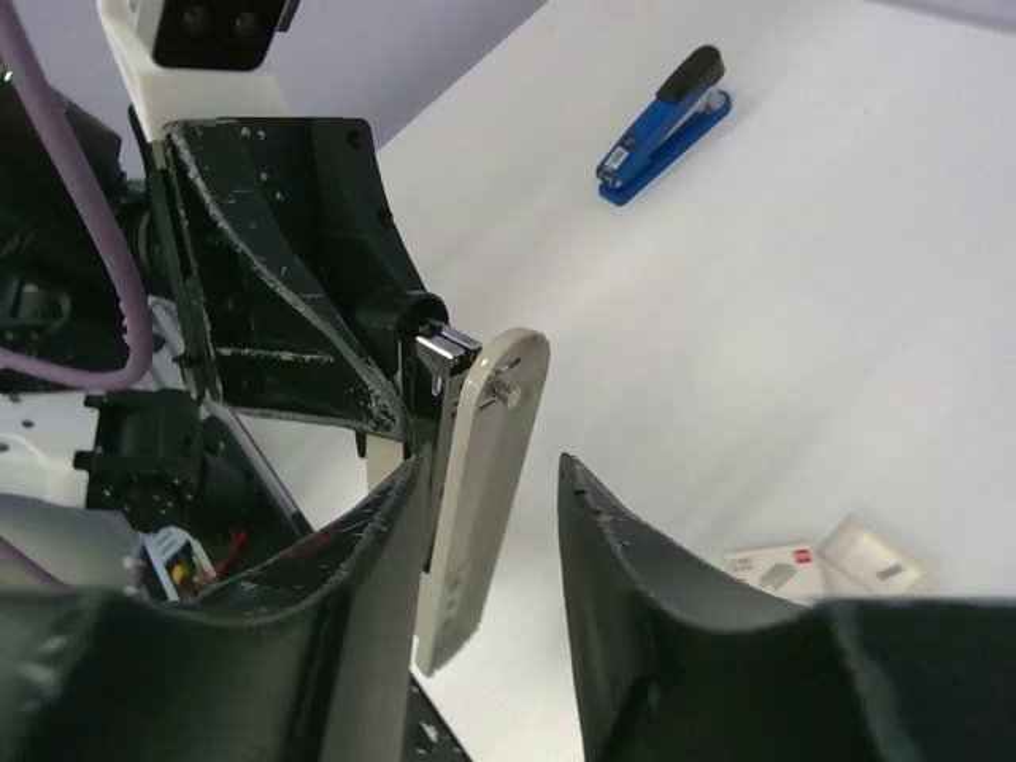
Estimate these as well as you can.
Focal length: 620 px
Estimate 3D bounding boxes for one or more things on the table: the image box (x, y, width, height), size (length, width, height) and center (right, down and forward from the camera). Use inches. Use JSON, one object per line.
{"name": "blue stapler", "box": [597, 46, 135, 159], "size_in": [5.8, 1.1, 2.4], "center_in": [5.4, -8.7, 21.6]}

